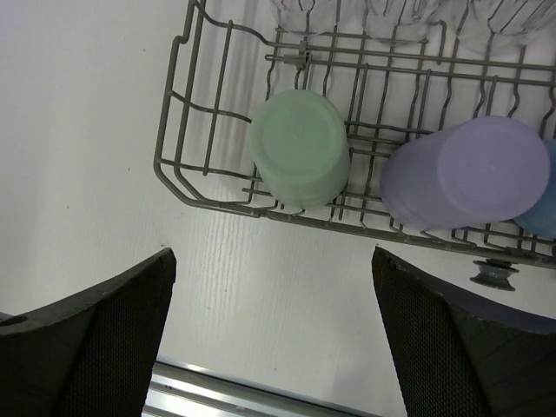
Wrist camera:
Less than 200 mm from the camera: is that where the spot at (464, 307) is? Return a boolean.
true
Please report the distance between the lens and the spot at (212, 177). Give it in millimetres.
371 mm
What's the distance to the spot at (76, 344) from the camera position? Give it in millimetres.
78 mm
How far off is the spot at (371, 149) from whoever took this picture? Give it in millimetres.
335 mm
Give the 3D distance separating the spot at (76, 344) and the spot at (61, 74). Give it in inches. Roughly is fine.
17 in
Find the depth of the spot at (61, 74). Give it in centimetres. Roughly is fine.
41 cm
